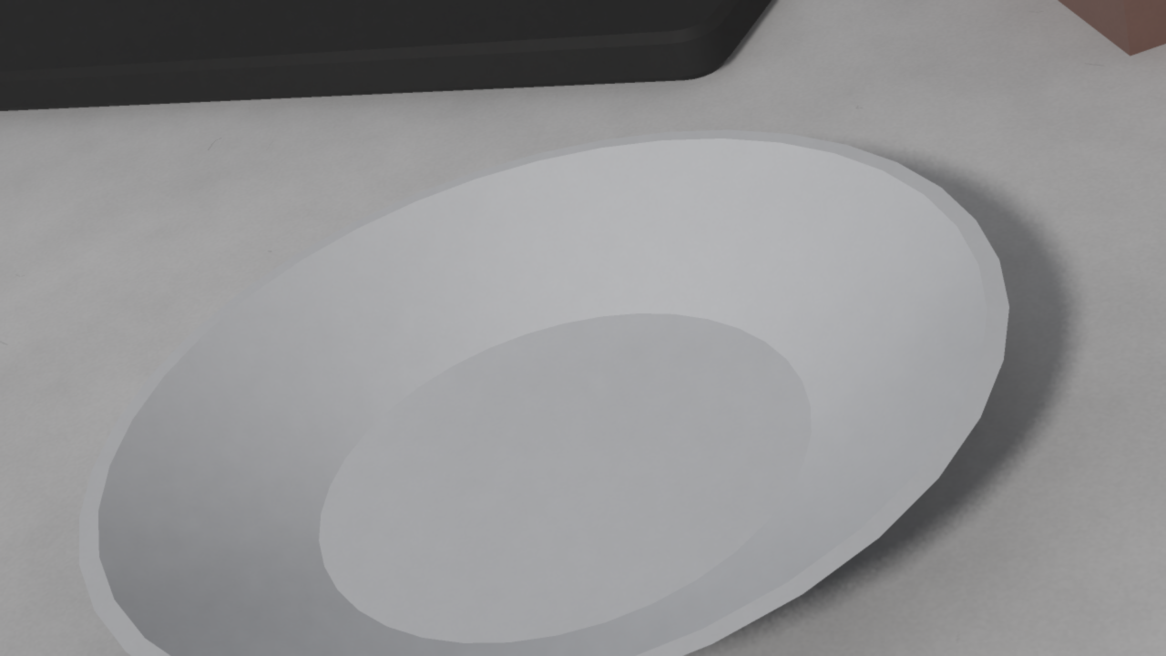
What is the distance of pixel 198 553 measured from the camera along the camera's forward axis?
0.260 m

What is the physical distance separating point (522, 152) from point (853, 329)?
0.125 m

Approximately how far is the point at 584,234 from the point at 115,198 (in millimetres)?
153

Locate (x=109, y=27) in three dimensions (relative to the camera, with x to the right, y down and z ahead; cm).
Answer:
(-13.1, -8.3, 48.3)

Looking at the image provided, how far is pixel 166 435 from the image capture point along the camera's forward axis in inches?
11.06

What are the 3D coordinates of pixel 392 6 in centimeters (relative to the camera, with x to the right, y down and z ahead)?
(-4.8, -8.0, 43.5)

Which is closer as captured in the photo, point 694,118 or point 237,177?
point 694,118

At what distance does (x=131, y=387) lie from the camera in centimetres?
33.6

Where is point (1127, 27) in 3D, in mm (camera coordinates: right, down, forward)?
(104, -57, 333)

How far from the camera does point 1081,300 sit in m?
0.276

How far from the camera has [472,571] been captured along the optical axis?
25.4 cm

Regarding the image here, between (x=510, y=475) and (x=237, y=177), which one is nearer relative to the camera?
(x=510, y=475)

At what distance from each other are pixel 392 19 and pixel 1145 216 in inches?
8.06

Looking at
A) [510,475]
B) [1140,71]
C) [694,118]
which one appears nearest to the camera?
[510,475]

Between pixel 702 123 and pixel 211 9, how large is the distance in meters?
0.172

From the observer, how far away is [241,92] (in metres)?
0.440

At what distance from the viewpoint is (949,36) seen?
14.35 inches

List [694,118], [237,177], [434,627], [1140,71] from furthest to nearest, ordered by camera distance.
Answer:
[237,177], [694,118], [1140,71], [434,627]

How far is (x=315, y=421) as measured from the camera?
0.292m

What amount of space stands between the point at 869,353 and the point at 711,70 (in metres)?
0.133

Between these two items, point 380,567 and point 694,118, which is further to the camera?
point 694,118

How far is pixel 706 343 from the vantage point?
28.7 cm

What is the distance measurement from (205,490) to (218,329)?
3.7 cm
